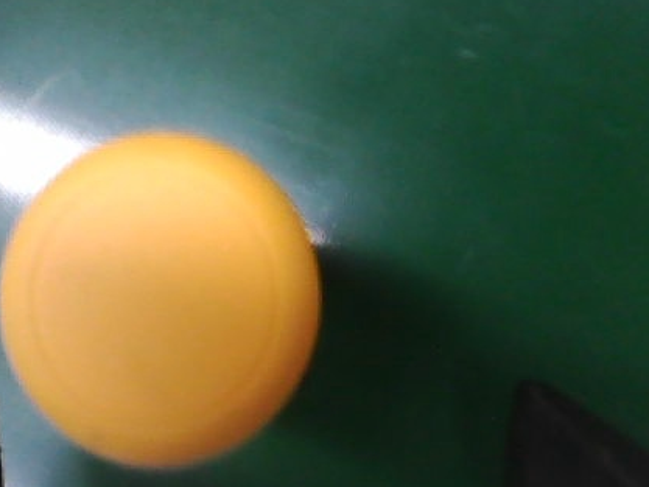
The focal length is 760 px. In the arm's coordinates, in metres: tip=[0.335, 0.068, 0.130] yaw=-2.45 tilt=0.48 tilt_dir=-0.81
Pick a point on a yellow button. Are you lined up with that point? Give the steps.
Yellow button: at (159, 287)
Going straight down, the gripper lands at: (276, 414)
Offset right in the picture: about -0.012 m
Offset up in the picture: about 0.023 m
Picture right, in the arm's axes = (cos(yaw), sin(yaw)) = (cos(-2.45), sin(-2.45)) = (-0.770, -0.638)
Picture up, in the arm's axes = (-sin(yaw), cos(yaw)) = (0.638, -0.770)
Move = offset right * picture right + offset up * picture up = -0.012 * (-0.770, -0.638) + 0.023 * (0.638, -0.770) = (0.024, -0.010) m
Target = tip + move = (0.335, 0.068) + (0.024, -0.010) = (0.359, 0.058) m
Length of the move = sqrt(0.024^2 + (-0.010)^2) = 0.026 m
Lined up (within 0.02 m)? 0.026 >= 0.02, so no
